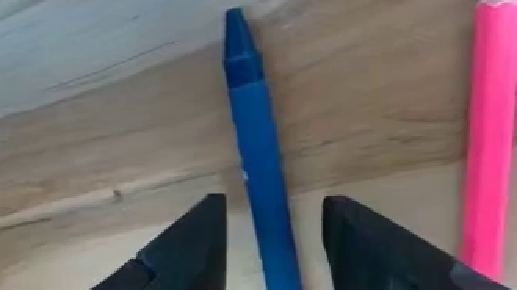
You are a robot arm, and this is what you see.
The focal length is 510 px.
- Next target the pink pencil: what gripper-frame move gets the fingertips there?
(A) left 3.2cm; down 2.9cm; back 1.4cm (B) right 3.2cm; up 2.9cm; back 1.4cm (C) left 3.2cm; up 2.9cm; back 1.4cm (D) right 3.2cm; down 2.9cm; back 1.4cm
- (B)
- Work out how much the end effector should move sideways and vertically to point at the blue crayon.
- Left 0.6cm; up 0.7cm
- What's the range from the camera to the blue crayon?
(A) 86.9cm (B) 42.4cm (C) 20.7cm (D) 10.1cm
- (D)
